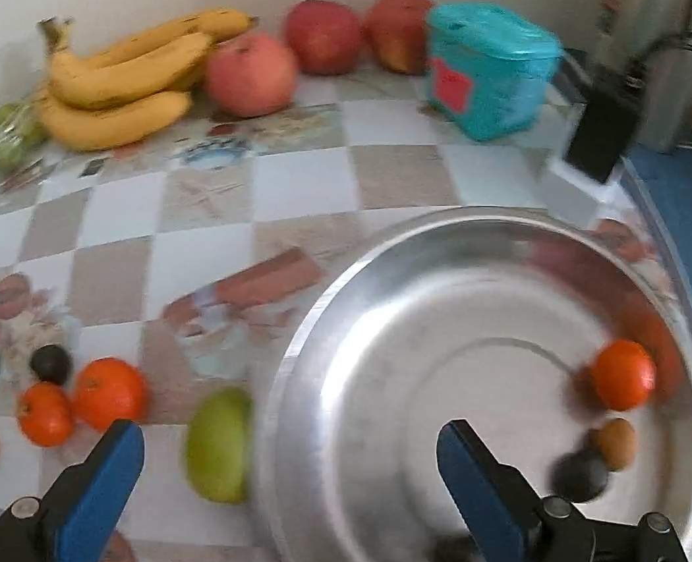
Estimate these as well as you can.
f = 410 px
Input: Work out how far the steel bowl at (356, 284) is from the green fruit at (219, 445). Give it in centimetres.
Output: Approximately 9.6 cm.
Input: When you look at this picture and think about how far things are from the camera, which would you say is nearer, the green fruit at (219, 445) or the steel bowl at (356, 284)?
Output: The green fruit.
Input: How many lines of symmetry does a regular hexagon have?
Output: A regular hexagon has six lines of symmetry.
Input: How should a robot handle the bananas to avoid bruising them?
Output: Grip gently, without squeezing.
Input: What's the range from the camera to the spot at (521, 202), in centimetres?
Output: Approximately 25.6 cm.
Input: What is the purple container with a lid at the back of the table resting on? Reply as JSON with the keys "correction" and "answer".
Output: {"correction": "The container with a lid is teal, not purple.", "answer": "a checked tablecloth"}
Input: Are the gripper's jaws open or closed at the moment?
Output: The gripper is open, with a wide gap between its two jaws.
